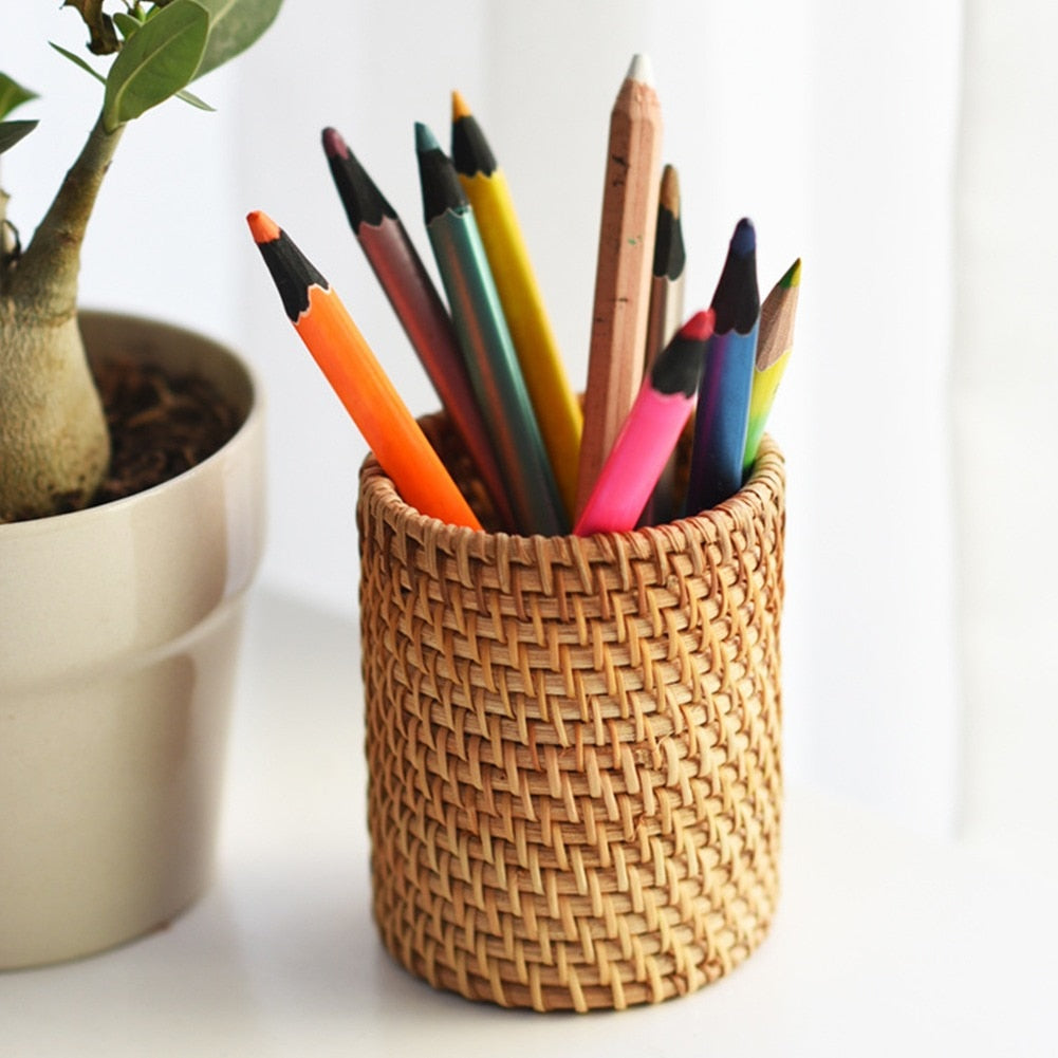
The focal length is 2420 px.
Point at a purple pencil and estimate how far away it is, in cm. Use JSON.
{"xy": [414, 309], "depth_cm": 52.7}
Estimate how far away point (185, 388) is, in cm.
60.9
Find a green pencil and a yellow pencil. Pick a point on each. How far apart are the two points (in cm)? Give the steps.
Green pencil: pixel (487, 339), depth ≈ 52.3 cm
Yellow pencil: pixel (518, 298), depth ≈ 53.8 cm
Gap in the image plane ≈ 1.2 cm
Depth gap = 53.8 − 52.3 = 1.5 cm
Straight-line distance = √(gap in the image plane² + depth gap²) = √(1.2² + 1.5²) = 1.9 cm
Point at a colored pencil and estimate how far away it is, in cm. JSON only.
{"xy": [622, 267], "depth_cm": 50.4}
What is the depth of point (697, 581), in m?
0.495
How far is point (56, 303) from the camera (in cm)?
52.5
